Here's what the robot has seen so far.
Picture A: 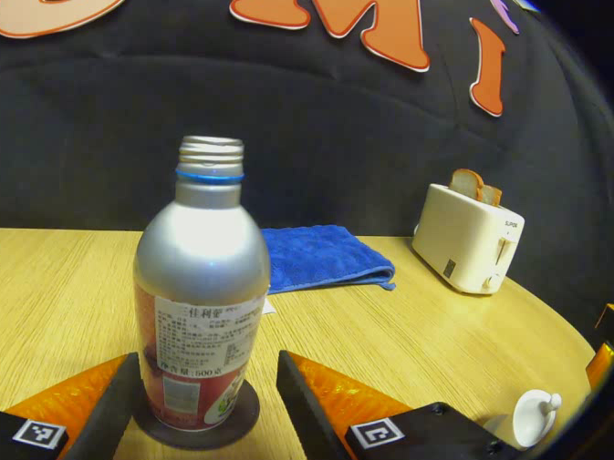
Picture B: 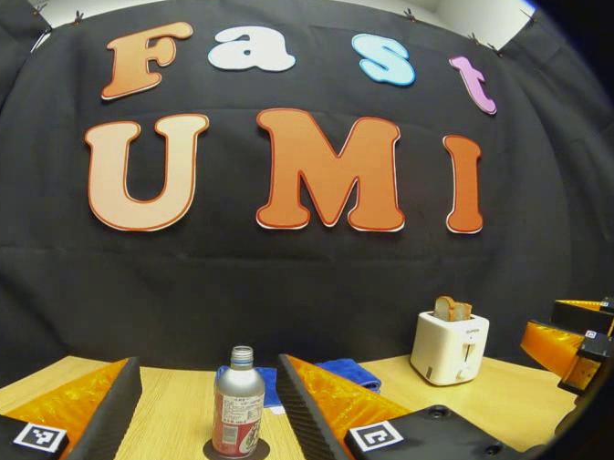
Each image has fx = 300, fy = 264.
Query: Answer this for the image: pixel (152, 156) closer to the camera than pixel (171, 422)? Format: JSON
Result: {"value": false}
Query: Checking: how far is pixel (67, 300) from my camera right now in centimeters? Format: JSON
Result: {"value_cm": 43.0}
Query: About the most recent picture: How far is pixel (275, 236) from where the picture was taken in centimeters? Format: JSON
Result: {"value_cm": 57.2}
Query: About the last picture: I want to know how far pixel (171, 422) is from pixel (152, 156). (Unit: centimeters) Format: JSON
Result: {"value_cm": 55.9}
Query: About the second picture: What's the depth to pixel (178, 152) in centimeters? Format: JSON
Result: {"value_cm": 52.5}
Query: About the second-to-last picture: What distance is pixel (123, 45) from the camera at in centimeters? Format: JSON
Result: {"value_cm": 22.9}
